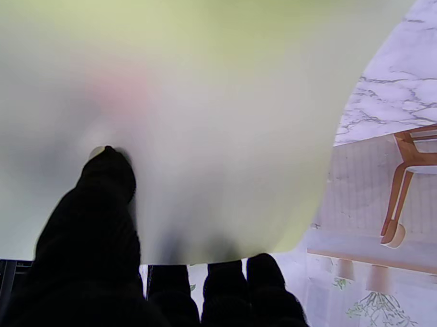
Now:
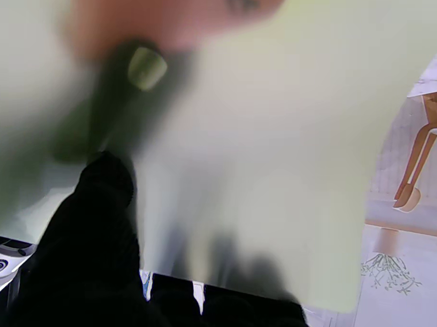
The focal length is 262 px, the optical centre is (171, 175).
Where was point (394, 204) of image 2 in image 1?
[381, 240]
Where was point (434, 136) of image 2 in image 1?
[410, 174]
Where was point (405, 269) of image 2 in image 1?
[399, 307]
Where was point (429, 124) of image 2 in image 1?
[404, 162]
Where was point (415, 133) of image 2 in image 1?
[393, 171]
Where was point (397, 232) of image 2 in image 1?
[387, 268]
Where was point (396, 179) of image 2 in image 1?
[380, 216]
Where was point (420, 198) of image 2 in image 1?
[405, 234]
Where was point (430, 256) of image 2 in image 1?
[421, 293]
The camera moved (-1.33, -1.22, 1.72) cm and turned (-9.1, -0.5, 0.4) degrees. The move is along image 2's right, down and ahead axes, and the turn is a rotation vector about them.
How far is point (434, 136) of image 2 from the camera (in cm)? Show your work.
Match in image 1: (410, 174)
Lens distortion: too large to triangulate
Depth by eye ~ 44.3 cm
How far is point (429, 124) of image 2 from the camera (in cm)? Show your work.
Match in image 1: (404, 162)
Lens distortion: too large to triangulate
Depth by eye ~ 44.7 cm
